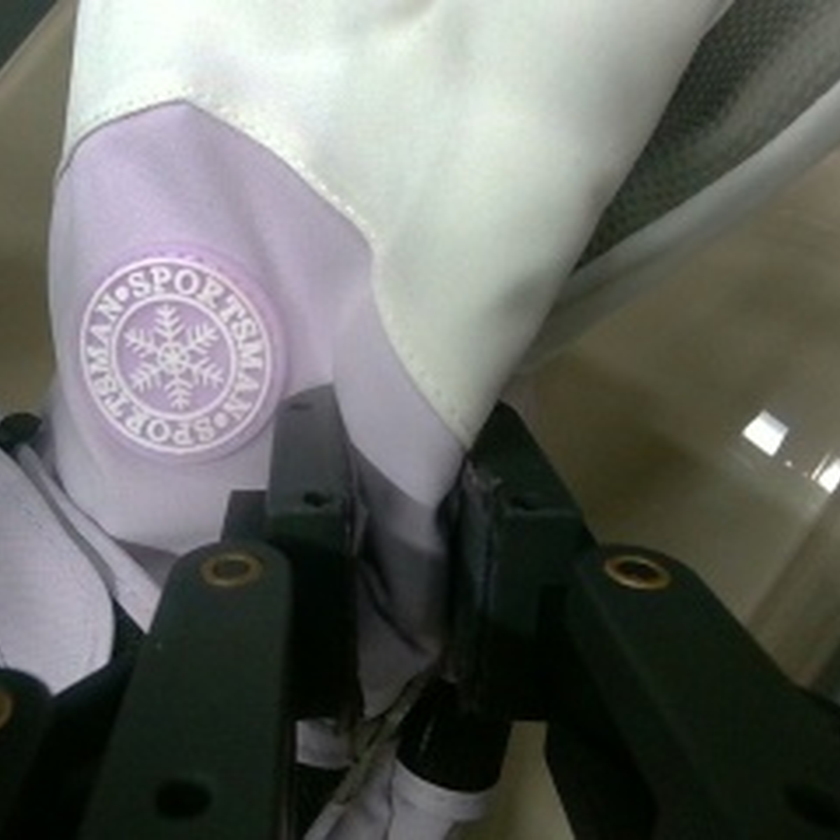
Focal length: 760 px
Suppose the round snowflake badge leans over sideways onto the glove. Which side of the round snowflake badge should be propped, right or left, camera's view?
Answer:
right
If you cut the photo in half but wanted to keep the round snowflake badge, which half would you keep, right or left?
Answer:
left
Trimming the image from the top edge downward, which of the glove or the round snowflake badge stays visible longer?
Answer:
the glove
